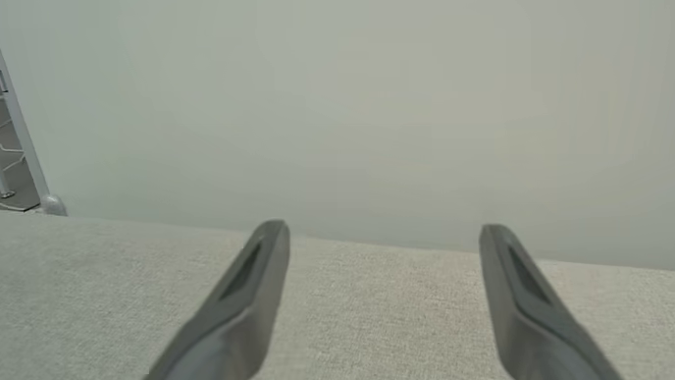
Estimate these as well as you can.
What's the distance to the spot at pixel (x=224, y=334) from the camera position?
8.0 cm
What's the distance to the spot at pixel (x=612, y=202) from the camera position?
54.4 cm
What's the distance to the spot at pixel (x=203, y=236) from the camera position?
47.3 cm
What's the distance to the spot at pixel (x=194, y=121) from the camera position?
69.2 cm
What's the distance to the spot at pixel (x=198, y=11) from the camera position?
61.7 cm
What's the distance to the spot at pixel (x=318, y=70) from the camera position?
59.6 cm
